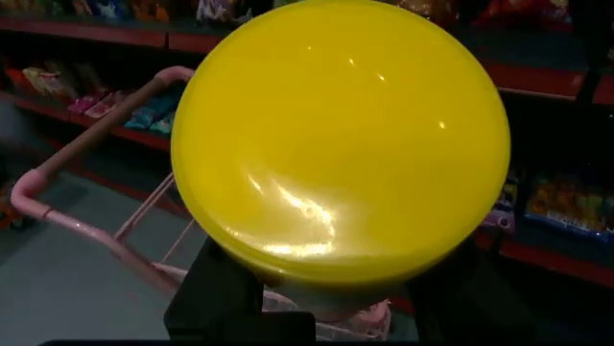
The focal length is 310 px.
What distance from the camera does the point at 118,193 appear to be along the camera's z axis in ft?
5.78

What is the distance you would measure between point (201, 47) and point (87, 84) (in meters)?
1.09

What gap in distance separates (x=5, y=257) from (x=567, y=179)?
2.31 metres

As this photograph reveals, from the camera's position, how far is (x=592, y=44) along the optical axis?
1.674 feet

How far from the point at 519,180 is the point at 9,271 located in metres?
2.13

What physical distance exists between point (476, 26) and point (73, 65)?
67.97 inches

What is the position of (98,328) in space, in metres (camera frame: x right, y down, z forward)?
(-0.858, 0.611, 1.264)

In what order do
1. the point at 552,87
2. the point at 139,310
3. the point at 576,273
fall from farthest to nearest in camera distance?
1. the point at 139,310
2. the point at 576,273
3. the point at 552,87

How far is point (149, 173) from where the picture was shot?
1755 millimetres

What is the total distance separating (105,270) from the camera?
142.5cm

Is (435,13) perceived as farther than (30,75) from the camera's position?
No

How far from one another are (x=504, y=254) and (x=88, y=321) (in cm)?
154.1

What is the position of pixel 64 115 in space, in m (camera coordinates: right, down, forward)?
(-1.147, -0.298, 1.452)

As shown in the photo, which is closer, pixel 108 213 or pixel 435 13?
pixel 435 13

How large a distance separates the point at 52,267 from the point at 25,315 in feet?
0.70

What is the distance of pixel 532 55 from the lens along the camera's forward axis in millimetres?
506

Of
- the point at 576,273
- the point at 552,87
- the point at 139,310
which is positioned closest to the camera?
the point at 552,87

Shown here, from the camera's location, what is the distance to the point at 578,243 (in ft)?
2.31

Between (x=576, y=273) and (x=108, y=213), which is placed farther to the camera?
(x=108, y=213)

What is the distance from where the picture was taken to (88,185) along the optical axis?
6.018ft

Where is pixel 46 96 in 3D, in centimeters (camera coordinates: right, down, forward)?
(-135.2, -42.7, 159.2)

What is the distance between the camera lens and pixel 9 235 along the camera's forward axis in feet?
5.25

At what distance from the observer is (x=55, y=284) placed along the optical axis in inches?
55.28
